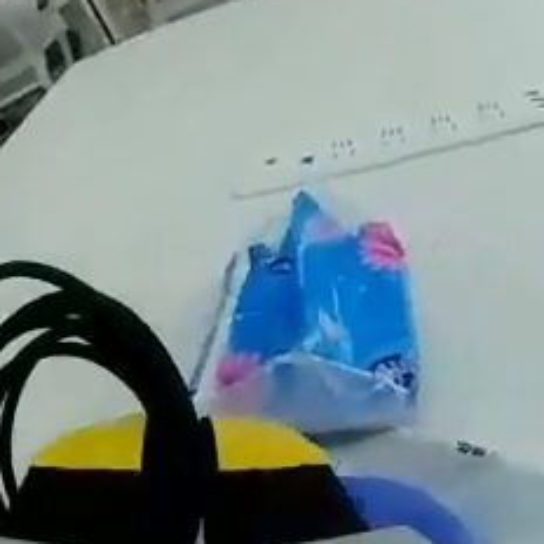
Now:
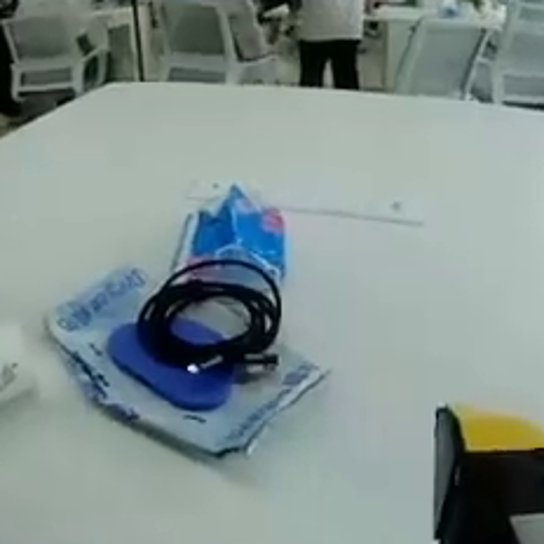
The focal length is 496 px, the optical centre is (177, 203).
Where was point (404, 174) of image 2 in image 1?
[508, 45]
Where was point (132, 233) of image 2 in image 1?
[178, 298]
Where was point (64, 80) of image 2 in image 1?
[31, 81]
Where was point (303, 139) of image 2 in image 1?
[345, 41]
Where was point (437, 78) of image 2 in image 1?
out of view
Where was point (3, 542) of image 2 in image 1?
out of view
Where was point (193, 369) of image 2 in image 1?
out of view
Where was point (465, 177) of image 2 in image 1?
out of view
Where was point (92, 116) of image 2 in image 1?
[65, 114]
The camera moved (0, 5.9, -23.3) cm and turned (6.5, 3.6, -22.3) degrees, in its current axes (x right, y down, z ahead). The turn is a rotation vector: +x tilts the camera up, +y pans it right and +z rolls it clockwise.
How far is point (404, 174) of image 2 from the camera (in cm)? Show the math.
In image 1: (508, 45)
Lens distortion: too large to triangulate
Depth ≈ 63.7 cm
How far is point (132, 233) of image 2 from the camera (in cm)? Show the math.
In image 1: (178, 298)
Lens distortion: small
Without the rotation = (178, 298) rotated by (-6.5, -3.6, 22.3) degrees = (99, 344)
Disparity in y = 344 − 233 = 111 px
Pixels from centre = 344 − 203 = 141 px
Depth = (focal length × move down − pixels from centre × move ahead) ÷ disparity = (496 × 5.9 − 141 × (-23.3)) ÷ 111 = (2926.4 − (-3285.3)) ÷ 111 = 6211.7 ÷ 111 = 56.0 cm
